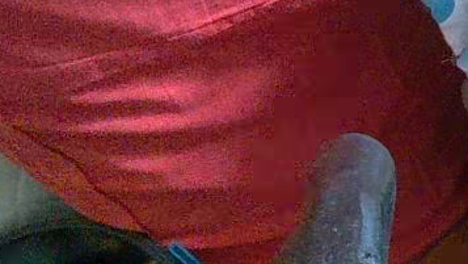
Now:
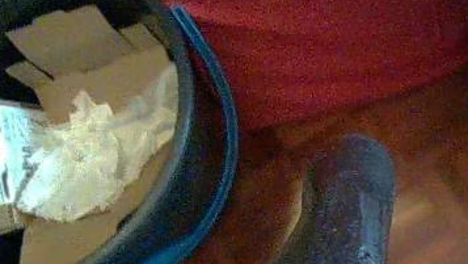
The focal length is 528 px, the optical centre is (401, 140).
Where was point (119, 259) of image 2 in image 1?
out of view
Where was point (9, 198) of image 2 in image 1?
out of view
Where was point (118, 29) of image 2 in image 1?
out of view
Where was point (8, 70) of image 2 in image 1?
out of view
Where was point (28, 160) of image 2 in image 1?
out of view
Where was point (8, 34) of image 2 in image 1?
out of view
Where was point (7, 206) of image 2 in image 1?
out of view
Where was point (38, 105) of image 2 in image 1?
out of view
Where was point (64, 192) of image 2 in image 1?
out of view
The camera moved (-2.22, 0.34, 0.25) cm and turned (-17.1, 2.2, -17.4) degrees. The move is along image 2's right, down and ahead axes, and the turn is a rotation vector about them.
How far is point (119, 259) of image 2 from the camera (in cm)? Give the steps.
Match in image 1: out of view, so can't triangulate
Depth ≈ 39.4 cm
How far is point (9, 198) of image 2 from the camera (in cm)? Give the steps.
Match in image 1: out of view, so can't triangulate
Depth ≈ 48.9 cm
